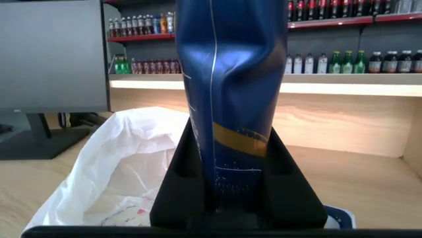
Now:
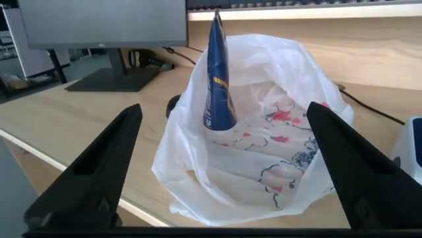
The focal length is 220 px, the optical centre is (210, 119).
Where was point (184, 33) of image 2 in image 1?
[105, 99]
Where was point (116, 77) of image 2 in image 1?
[36, 141]
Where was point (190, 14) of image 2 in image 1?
[110, 81]
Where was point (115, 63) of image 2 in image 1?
[35, 126]
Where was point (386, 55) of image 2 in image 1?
[288, 119]
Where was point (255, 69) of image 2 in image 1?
[161, 138]
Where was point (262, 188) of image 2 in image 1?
out of view
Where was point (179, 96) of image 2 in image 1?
hidden
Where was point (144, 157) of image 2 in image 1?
out of view
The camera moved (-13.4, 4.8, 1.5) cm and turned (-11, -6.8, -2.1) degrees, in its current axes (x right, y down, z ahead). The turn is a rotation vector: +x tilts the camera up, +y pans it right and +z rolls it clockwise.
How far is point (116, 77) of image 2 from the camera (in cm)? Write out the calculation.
Match in image 1: (36, 141)
Lens distortion: small
With the camera's turn undone = (36, 141) rotated by (11, 6.8, 2.1) degrees = (75, 93)
Disparity in x = 75 − 116 = -41 px
Pixels from centre = 75 − 210 = -135 px
Depth = (focal length × move right − pixels from centre × move ahead) / disparity = (220 × (-13.4) − (-135) × 1.5) / (-41) = (-2948 − (-202.5)) / (-41) = -2745.5 / (-41) = 67.0 cm
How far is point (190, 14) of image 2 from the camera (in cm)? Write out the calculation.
Match in image 1: (110, 81)
Lens distortion: small
With the camera's turn undone = (110, 81) rotated by (11, 6.8, 2.1) degrees = (138, 35)
Disparity in x = 138 − 190 = -52 px
Pixels from centre = 138 − 210 = -72 px
Depth = (focal length × move right − pixels from centre × move ahead) / disparity = (220 × (-13.4) − (-72) × 1.5) / (-52) = (-2948 − (-108)) / (-52) = -2840 / (-52) = 54.6 cm
